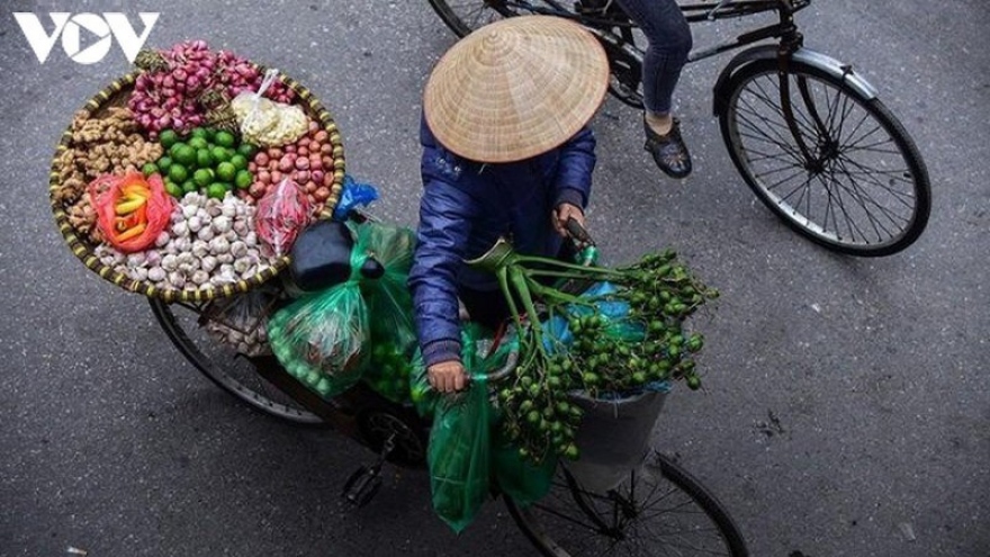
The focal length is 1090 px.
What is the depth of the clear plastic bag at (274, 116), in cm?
363.5
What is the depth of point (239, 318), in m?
3.512
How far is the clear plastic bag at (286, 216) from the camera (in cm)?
338.7
